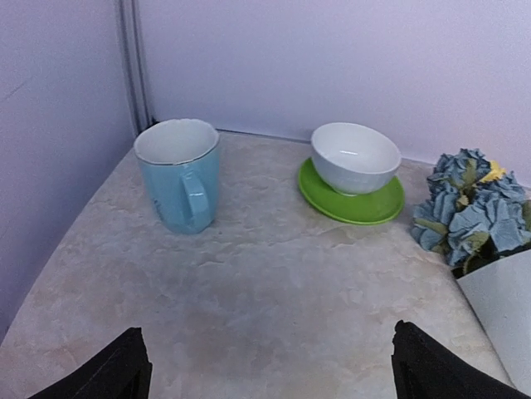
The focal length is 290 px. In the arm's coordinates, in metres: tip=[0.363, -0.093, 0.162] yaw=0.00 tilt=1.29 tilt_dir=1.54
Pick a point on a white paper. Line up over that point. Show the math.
White paper: at (496, 290)
Where the gripper would land: below the image
Offset right in the image: about 0.251 m
Offset up in the image: about 0.068 m
Image right, in the arm's axes = (cos(yaw), sin(yaw)) = (cos(0.00), sin(0.00)) = (1.000, 0.000)
Image up, in the arm's axes = (-sin(yaw), cos(yaw)) = (0.000, 1.000)
Move = offset right * image right + offset up * image up = 0.251 * (1.000, 0.000) + 0.068 * (0.000, 1.000) = (0.251, 0.068) m
Target = tip + move = (0.363, -0.093) + (0.251, 0.068) = (0.614, -0.025) m
Distance to move = sqrt(0.251^2 + 0.068^2) = 0.260 m
Lined up to begin with (within 0.02 m)? 0.260 >= 0.02, so no
